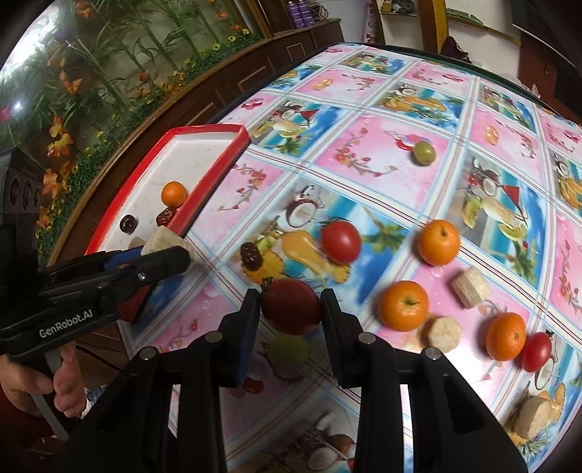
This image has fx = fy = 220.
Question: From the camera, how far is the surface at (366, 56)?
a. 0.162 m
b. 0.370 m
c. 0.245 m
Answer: b. 0.370 m

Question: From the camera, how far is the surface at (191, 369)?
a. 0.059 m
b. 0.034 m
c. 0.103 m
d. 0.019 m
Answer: a. 0.059 m

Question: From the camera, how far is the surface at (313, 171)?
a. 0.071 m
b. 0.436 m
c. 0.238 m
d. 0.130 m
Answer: c. 0.238 m

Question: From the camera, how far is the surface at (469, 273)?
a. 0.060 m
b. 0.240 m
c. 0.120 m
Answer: c. 0.120 m

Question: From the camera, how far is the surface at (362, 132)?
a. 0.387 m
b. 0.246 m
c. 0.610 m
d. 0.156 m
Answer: b. 0.246 m

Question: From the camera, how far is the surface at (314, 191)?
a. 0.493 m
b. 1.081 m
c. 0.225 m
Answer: c. 0.225 m

